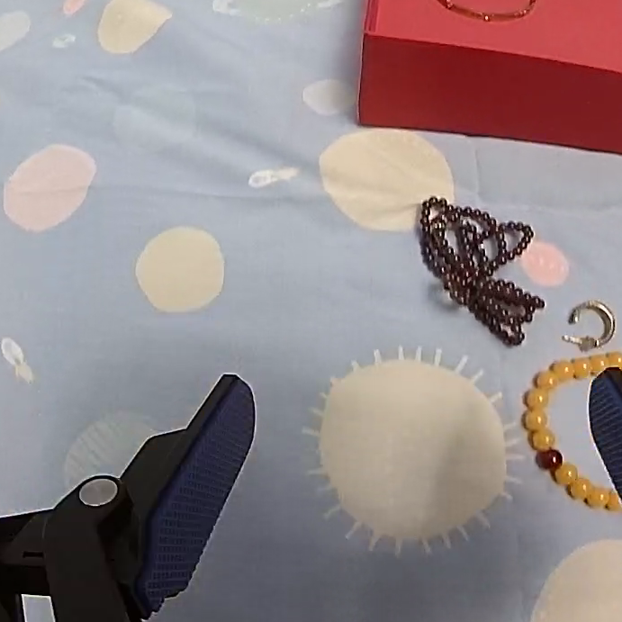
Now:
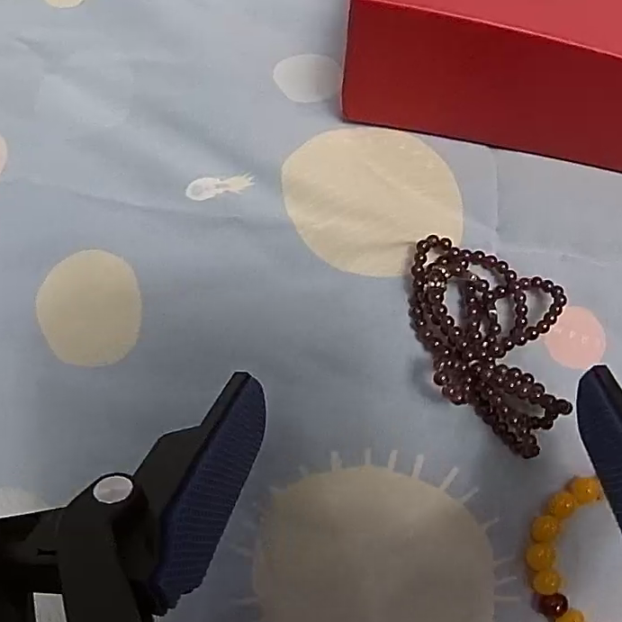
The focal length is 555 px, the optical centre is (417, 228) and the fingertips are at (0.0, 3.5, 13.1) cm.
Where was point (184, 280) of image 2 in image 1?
[254, 242]
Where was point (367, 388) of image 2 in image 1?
[395, 305]
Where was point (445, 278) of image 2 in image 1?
[444, 224]
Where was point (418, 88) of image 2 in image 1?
[412, 98]
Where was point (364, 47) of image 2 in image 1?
[369, 70]
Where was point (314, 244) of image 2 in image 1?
[348, 210]
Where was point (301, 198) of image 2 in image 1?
[335, 180]
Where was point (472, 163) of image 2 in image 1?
[456, 148]
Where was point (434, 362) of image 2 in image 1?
[443, 284]
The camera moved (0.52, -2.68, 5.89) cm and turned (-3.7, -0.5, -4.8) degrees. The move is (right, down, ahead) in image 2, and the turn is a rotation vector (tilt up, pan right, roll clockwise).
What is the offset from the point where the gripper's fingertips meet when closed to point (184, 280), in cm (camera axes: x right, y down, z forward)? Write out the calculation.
Same point in image 1: (254, 242)
Lens distortion: large, but it mostly cancels out here
With the camera's turn undone = (254, 242) rotated by (3.7, 0.5, 4.8) degrees = (260, 193)
Disparity in y = 193 - 280 = -87 px
Pixels from centre = 193 - 228 = -35 px
Depth = (focal length * move down - pixels from centre * move ahead) / disparity = (555 * (-2.68) - (-35) * 5.89) / (-87) = (-1487.4 - (-206.15)) / (-87) = -1281.25 / (-87) = 14.7 cm
Right of the camera ≈ -6.6 cm
Down from the camera ≈ 1.5 cm
Offset = (right, down, depth) - fingertips = (-6.6, 1.5, 14.7) - (0.0, 3.5, 13.1) = (-6.6, -2.0, 1.6) cm
Would the fingertips close on that exact spot? no
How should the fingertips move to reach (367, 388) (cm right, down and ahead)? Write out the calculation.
Same point in image 1: (395, 305)
Lens distortion: small
With the camera's turn undone = (395, 305) rotated by (3.7, 0.5, 4.8) degrees = (395, 267)
Disparity in y = 267 - 388 = -121 px
Pixels from centre = 267 - 228 = 39 px
Depth = (focal length * move down - pixels from centre * move ahead) / disparity = (555 * (-2.68) - 39 * 5.89) / (-121) = (-1487.4 - 229.71) / (-121) = -1717.11 / (-121) = 14.2 cm
Right of the camera = (x - centre x) * depth / focal length = (367 - 417) * 14.2 / 555 = -1.3 cm
Down from the camera = (y - centre y) * depth / focal length = (388 - 228) * 14.2 / 555 = 4.1 cm
Offset = (right, down, depth) - fingertips = (-1.3, 4.1, 14.2) - (0.0, 3.5, 13.1) = (-1.3, 0.6, 1.1) cm
Would the fingertips close on that exact spot? maybe
